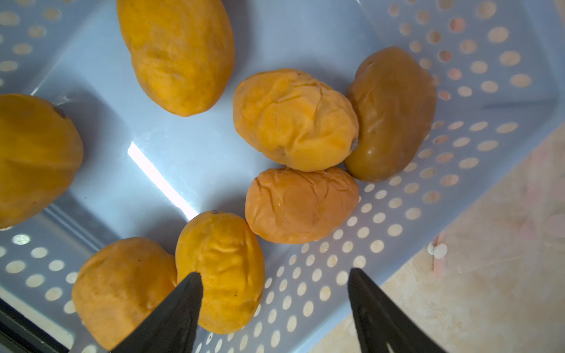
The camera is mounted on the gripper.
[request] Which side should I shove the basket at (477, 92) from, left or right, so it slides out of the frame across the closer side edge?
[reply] left
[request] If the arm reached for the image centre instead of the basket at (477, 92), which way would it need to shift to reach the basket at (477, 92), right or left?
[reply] right
